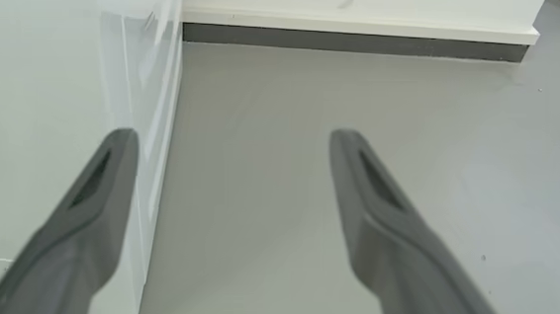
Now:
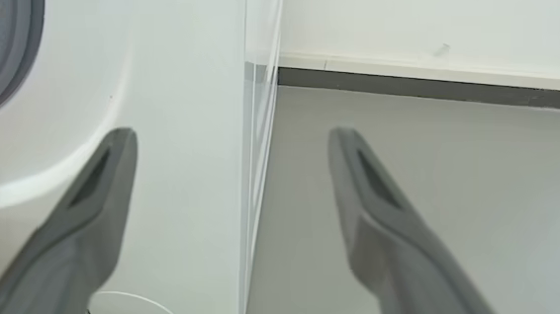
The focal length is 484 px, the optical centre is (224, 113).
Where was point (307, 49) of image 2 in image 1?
[212, 3]
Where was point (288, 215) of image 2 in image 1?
[194, 171]
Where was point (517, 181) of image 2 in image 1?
[416, 127]
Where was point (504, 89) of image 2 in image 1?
[405, 40]
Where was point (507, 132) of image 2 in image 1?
[407, 82]
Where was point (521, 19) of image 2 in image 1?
out of view
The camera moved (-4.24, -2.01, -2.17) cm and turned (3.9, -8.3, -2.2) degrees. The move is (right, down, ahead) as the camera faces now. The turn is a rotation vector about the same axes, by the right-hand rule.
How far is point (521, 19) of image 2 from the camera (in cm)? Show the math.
Same point in image 1: out of view, so can't triangulate
Depth ≈ 84.8 cm
